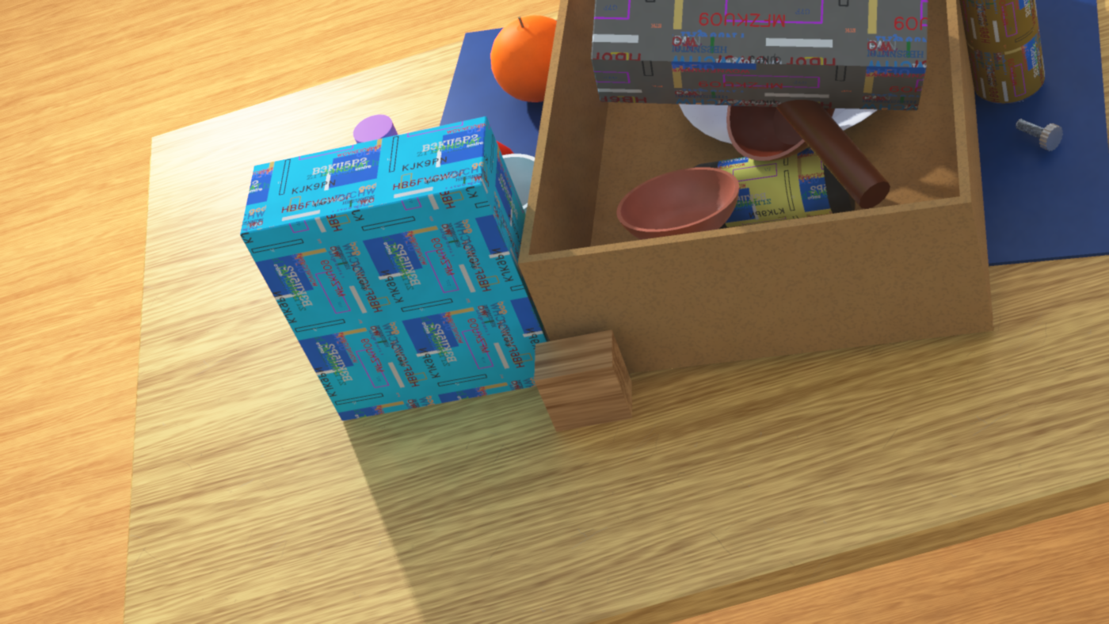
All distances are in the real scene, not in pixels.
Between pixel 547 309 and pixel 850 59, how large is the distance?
0.867 ft

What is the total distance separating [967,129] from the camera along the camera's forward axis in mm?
1259

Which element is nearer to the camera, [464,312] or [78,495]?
[464,312]

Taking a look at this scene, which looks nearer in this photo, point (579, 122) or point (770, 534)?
point (770, 534)

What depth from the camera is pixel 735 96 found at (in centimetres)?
131.6

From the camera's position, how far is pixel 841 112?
1454 millimetres

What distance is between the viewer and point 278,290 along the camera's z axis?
50.87 inches

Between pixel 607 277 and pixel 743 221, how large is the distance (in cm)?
15.8

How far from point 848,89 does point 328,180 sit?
0.360m

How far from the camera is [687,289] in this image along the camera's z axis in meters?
1.268

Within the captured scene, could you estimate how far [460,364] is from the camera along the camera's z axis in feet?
4.400

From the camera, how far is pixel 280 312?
4.900 feet

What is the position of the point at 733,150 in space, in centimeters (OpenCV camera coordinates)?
(13.9, -12.5, 146.6)

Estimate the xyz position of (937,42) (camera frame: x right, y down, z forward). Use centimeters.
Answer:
(30.2, -21.3, 148.7)

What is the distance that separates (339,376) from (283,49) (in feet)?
5.300

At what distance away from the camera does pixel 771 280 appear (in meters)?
1.254

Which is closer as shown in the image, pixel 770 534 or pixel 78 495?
pixel 770 534

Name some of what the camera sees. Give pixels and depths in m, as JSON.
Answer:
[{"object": "bolt", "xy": [1044, 135], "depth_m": 1.361}]
